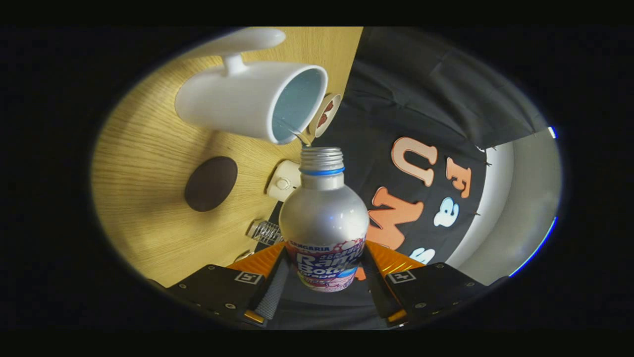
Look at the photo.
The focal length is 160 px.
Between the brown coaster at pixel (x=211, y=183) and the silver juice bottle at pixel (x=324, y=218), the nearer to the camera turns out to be the silver juice bottle.
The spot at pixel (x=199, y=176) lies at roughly 15.6 centimeters from the camera.
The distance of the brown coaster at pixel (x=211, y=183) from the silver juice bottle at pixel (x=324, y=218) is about 18.2 centimeters.
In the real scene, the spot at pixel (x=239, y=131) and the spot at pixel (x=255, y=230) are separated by 40.6 centimeters, point to point.
